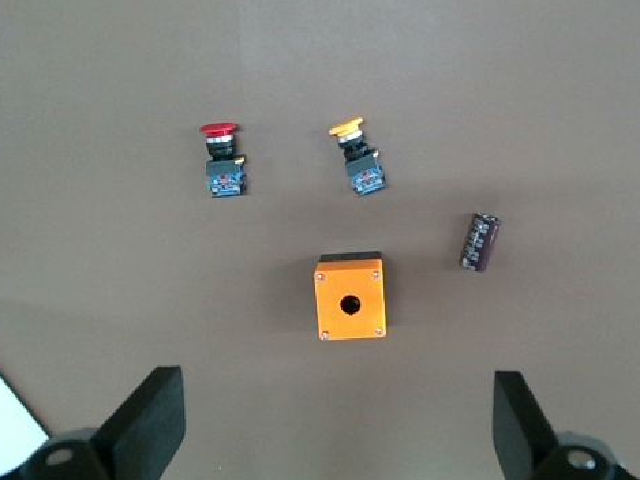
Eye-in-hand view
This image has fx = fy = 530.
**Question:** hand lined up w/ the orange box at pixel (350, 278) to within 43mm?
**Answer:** Nope

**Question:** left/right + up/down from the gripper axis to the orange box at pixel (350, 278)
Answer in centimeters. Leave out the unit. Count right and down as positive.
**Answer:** [-1.6, 7.8]

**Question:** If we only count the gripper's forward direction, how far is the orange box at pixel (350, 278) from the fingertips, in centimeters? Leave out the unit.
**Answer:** 38.8

